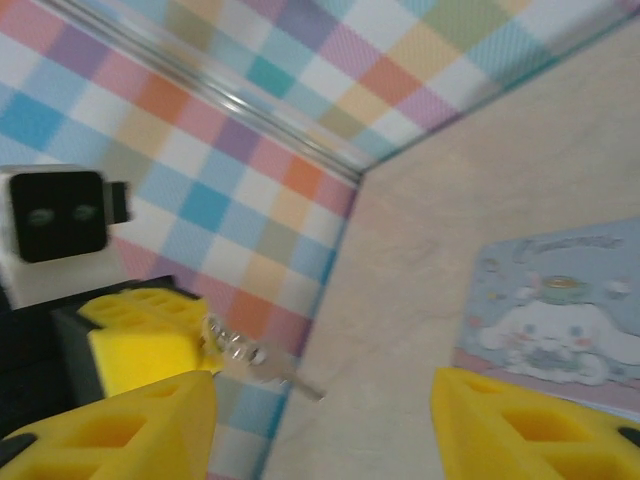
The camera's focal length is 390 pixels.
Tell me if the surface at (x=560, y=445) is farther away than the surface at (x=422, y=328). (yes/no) no
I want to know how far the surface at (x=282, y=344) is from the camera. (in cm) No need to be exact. 86 cm
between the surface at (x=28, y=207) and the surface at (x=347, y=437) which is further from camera the surface at (x=347, y=437)
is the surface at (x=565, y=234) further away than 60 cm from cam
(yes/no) no
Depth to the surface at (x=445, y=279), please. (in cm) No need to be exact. 53 cm
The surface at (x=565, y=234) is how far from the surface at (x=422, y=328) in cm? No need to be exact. 25 cm
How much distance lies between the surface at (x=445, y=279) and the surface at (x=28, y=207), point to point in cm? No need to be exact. 47 cm
